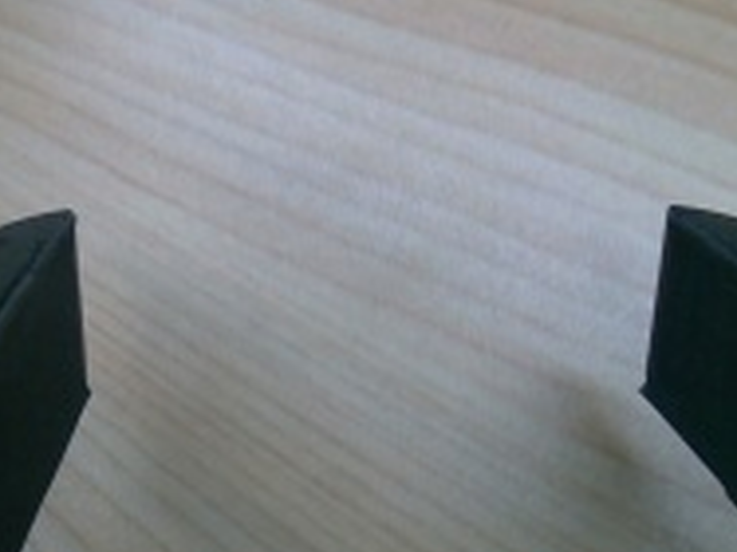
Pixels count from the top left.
**Kindly provide the distance between the spot at pixel <108, 431> and the spot at pixel <57, 230>.
A. 206 millimetres
B. 40 millimetres
C. 119 millimetres
D. 69 millimetres**
B

**How far into the scene is the spot at pixel <486, 486>, counting from the camera?
A. 36 millimetres
B. 65 millimetres
C. 116 millimetres**
C

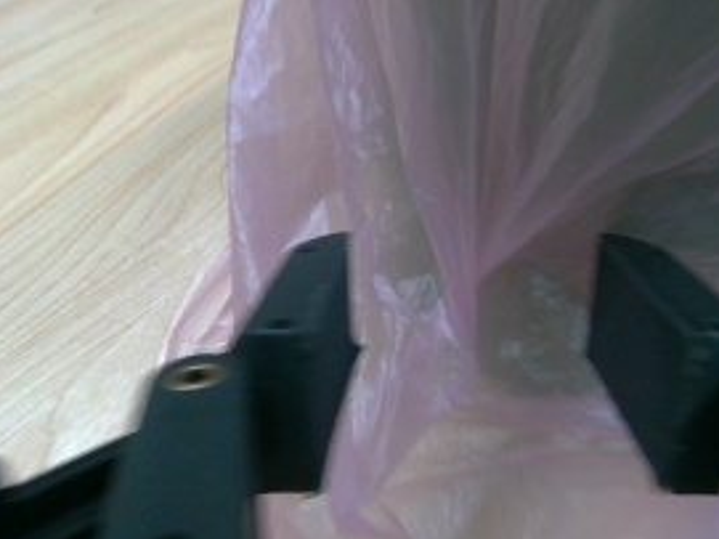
**Kindly provide the distance between the spot at pixel <176, 391> and the spot at pixel <386, 306>.
A. 240 millimetres
B. 112 millimetres
C. 52 millimetres**
B

**How far into the scene is the spot at pixel <386, 306>, counting from the camera?
A. 758 millimetres
B. 181 millimetres
C. 370 millimetres
D. 88 millimetres**
B

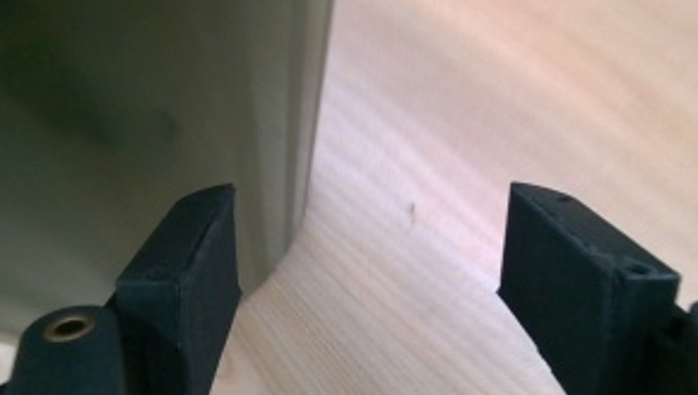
**Kindly provide the distance between the spot at pixel <403, 32> and the spot at pixel <634, 18>.
A. 249 millimetres
B. 71 millimetres
C. 466 millimetres
D. 133 millimetres**
D

**How far into the scene is the spot at pixel <634, 18>, counting from the camera?
A. 297 millimetres
B. 158 millimetres**
A

